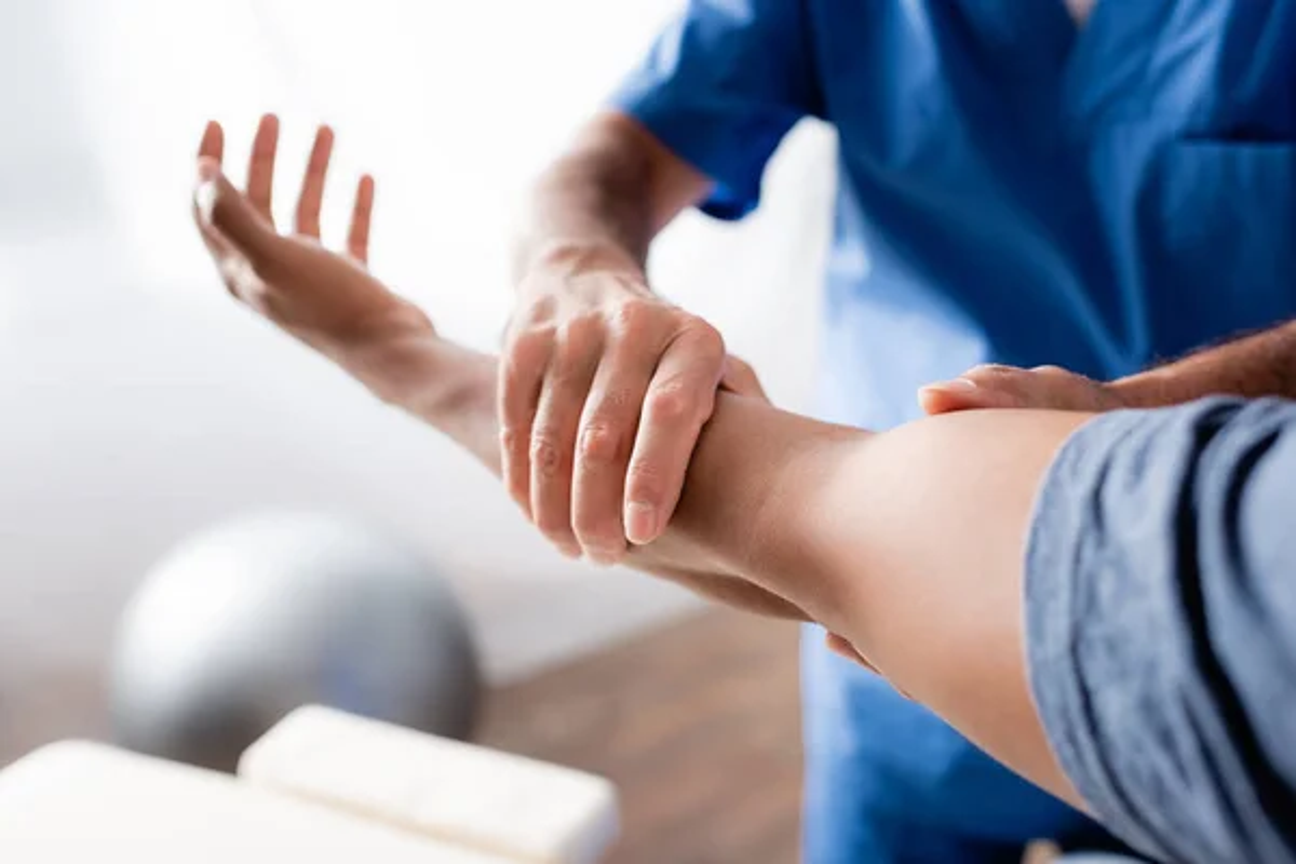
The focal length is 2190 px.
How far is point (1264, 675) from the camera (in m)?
1.471
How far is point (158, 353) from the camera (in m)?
4.311
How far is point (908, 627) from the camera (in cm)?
169.8
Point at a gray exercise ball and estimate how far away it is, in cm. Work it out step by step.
Location: (288, 638)
Opposite edges: (115, 655), (465, 621)
Size in pixels = √((465 - 115)² + (655 - 621)²) = 352 px
Real size ≈ 62.0 cm
Depth = focal length × real size / size in pixels = 2190 × 62.0 / 352 = 385.7 cm
